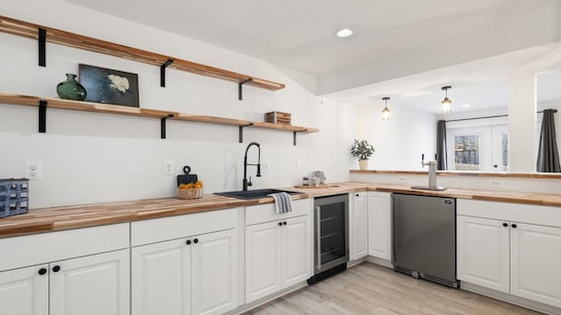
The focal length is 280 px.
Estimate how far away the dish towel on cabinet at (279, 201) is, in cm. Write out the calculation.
Edges: (268, 195), (290, 195)
True span ≈ 18.6 cm
Span in the image = 290 − 268 = 22 px
Depth = focal length × true span / span in the image = 280 × 18.6 / 22 = 236.7 cm
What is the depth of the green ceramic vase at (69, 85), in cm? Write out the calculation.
Edges: (55, 89), (86, 89)
True span ≈ 19.8 cm
Span in the image = 86 − 55 = 31 px
Depth = focal length × true span / span in the image = 280 × 19.8 / 31 = 178.8 cm
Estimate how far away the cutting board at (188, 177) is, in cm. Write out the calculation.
Edges: (176, 178), (197, 178)
True span ≈ 18.8 cm
Span in the image = 197 − 176 = 21 px
Depth = focal length × true span / span in the image = 280 × 18.8 / 21 = 250.7 cm
